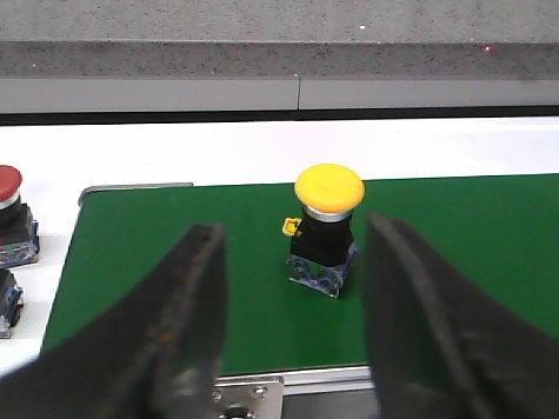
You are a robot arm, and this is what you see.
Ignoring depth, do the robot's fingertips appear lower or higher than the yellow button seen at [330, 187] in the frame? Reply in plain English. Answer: The robot's fingertips are lower in the frame.
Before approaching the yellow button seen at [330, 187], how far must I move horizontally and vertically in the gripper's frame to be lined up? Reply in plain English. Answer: Aligning the claw with the yellow button seen at [330, 187] in gripper coordinates takes 2.4cm to the right and 7.2cm down.
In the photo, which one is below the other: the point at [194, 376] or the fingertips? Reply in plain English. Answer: The point at [194, 376] appears below the fingertips in the photo.
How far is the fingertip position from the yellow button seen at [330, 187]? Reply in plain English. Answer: The yellow button seen at [330, 187] sits 20.6cm from the gripper's fingertips.
